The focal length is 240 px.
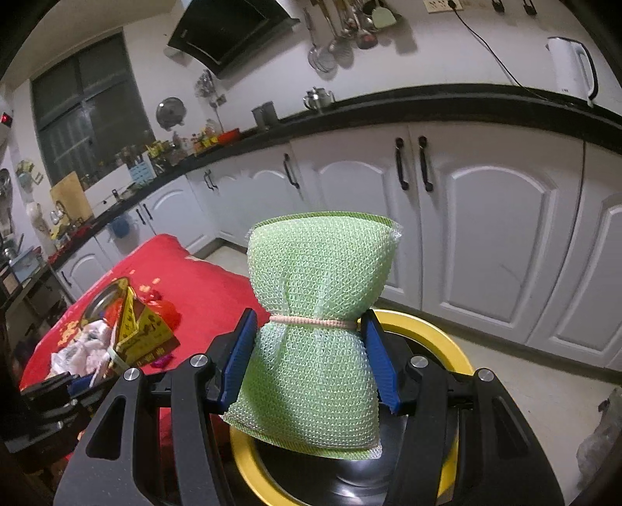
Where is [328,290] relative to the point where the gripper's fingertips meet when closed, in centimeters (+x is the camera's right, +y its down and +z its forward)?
(0.7, -2.1, -2.2)

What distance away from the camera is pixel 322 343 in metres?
0.102

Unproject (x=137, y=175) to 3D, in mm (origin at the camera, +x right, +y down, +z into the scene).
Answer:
(-1561, -723, 1658)

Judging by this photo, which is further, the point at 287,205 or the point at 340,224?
the point at 287,205

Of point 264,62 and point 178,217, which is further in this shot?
point 178,217

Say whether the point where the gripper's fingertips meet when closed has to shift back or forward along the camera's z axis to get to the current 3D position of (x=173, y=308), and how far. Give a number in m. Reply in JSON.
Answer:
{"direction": "forward", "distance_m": 0.179}

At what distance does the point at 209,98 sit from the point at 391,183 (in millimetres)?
2039

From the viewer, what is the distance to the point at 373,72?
2.709 ft

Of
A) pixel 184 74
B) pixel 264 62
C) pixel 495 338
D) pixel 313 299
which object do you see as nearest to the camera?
pixel 313 299

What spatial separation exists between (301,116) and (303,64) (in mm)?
322

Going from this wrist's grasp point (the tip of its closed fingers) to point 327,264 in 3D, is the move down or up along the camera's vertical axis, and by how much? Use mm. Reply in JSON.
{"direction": "up", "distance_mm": 33}

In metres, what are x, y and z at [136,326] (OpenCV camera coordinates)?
(-0.129, 0.053, 0.138)

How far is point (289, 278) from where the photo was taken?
11.4cm

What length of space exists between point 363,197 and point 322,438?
24.50 inches

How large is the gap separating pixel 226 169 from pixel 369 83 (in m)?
0.822

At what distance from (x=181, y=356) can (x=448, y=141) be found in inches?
22.93

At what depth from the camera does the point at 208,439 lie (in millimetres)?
45

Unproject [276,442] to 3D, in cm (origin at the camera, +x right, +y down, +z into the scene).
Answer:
(-1.6, 9.2, 9.0)

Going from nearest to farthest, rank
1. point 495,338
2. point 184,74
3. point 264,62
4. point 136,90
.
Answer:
point 495,338 → point 264,62 → point 136,90 → point 184,74

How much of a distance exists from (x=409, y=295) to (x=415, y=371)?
2.415 ft

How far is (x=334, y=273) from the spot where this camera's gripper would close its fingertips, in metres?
0.037

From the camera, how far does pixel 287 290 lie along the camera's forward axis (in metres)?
0.113

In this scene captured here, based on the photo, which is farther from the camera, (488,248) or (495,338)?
(495,338)

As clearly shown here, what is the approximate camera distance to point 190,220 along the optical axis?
163.9 centimetres

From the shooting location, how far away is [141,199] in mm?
1349

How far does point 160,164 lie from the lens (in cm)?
173.9

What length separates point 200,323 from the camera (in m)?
0.294
